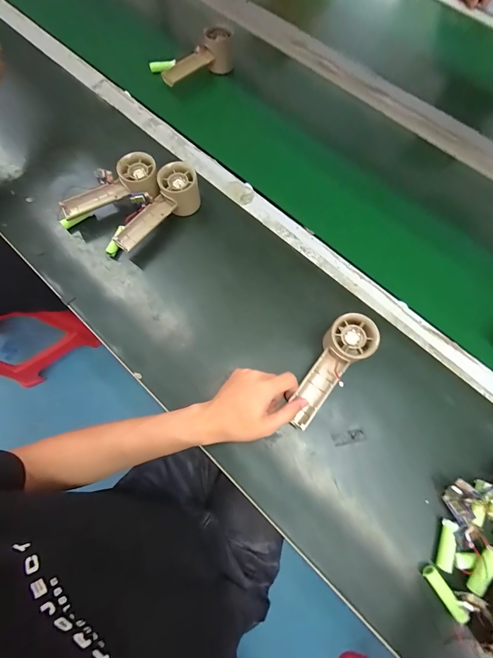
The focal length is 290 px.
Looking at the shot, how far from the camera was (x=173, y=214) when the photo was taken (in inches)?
18.39

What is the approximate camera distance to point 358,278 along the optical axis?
17.32 inches

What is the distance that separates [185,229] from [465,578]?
1.883 ft

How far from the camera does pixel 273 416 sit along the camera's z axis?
337 mm

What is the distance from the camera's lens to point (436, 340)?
41.2cm

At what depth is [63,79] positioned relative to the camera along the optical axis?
60.8 cm

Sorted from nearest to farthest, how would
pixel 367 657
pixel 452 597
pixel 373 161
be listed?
pixel 452 597 → pixel 367 657 → pixel 373 161

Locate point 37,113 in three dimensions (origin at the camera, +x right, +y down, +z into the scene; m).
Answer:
(-0.484, -0.498, 0.671)

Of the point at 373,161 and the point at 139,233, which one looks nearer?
the point at 139,233

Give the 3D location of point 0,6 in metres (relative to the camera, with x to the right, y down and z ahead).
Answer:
(-0.531, -0.695, 0.625)

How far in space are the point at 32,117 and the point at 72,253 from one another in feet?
1.628

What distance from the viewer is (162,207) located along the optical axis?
0.446 m

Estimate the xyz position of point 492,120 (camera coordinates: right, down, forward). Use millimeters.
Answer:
(885, -749, 1044)

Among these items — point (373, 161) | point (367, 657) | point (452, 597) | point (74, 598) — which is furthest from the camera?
point (373, 161)

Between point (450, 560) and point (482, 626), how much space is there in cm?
6.3

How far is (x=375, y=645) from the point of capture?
0.878 metres

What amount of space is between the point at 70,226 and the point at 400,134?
1.140m

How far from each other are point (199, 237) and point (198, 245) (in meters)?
0.014

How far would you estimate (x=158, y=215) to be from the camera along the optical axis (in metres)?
0.451

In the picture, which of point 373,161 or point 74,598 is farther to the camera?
point 373,161

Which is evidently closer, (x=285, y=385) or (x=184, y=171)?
(x=285, y=385)

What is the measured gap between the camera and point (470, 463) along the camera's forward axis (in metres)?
0.366

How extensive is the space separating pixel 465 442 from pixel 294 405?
0.767 ft
